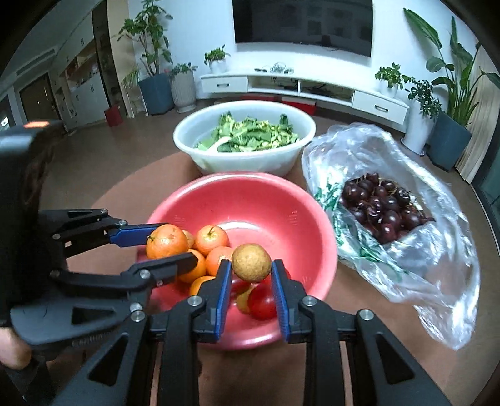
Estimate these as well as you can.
To focus on the small round tan fruit seen at (250,259) instead of the dark round fruit seen at (386,184), should a photographer set the lens nearer or farther?
=> nearer
Of the two upright gridlines in a rule-of-thirds overlay, which one, left or right, is more distant from the dark round fruit seen at (386,184)?
=> left
If the dark round fruit seen at (386,184) had been mistakenly moved to exactly where the small round tan fruit seen at (250,259) is, which way would it need to go back in the image, right or left?
=> right
Pushing a blind up over this picture from the bottom, which disappears first: the small round tan fruit seen at (250,259) or the dark round fruit seen at (386,184)?
=> the small round tan fruit
If the two objects were actually the same size, which would look bigger in the image, the dark round fruit seen at (386,184) or the red tomato seen at (261,300)?
=> the red tomato
